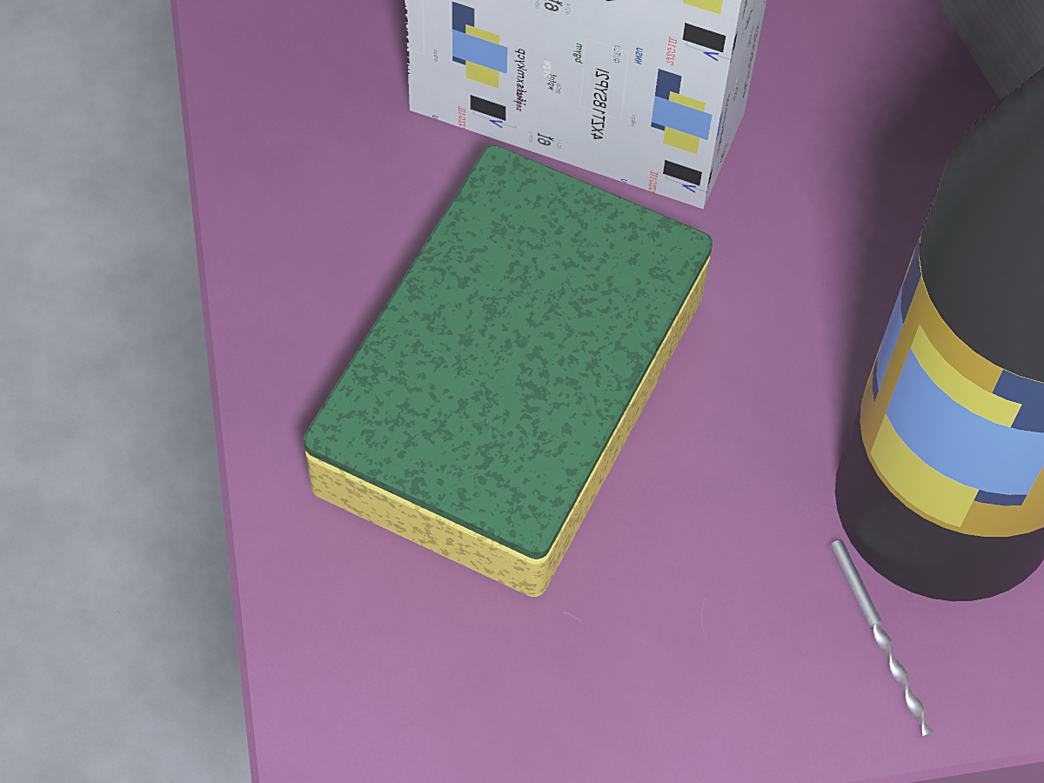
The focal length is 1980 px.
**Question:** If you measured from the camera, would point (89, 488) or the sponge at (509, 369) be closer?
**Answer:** the sponge at (509, 369)

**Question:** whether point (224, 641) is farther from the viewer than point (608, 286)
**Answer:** yep

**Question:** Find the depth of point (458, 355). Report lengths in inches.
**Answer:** 20.3 in

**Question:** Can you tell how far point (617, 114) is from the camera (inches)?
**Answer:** 21.8 in

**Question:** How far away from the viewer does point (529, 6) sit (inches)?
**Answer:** 20.9 in

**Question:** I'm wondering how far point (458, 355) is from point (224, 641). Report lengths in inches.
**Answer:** 29.1 in

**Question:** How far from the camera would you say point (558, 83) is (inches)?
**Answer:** 21.8 in

